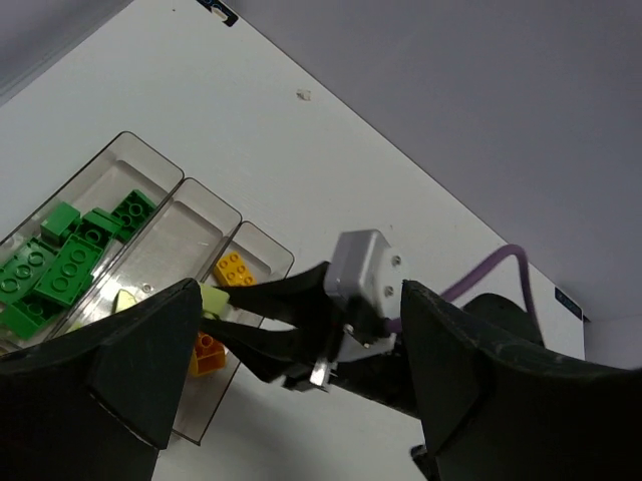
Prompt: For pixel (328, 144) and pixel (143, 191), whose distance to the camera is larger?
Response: pixel (328, 144)

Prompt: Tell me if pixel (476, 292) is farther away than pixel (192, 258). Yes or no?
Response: yes

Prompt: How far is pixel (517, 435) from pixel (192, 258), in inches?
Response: around 17.5 in

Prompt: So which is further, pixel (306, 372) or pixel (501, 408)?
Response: pixel (306, 372)

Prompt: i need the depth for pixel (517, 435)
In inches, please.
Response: around 2.6 in

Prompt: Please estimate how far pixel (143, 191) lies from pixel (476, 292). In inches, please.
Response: around 23.5 in

